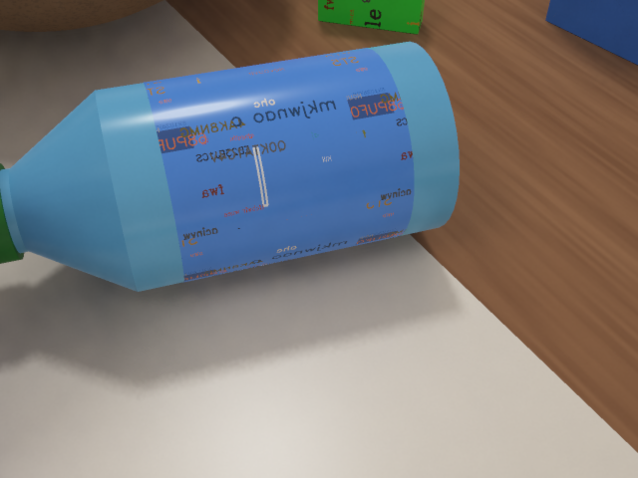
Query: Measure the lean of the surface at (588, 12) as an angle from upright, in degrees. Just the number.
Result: 0
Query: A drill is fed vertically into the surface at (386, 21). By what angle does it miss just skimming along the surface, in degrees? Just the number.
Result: 0
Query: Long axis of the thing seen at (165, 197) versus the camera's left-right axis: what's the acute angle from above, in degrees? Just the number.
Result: 17
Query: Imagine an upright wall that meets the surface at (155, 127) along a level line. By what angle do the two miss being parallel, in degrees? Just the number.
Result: 71
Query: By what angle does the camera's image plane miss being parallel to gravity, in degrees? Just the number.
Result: 45
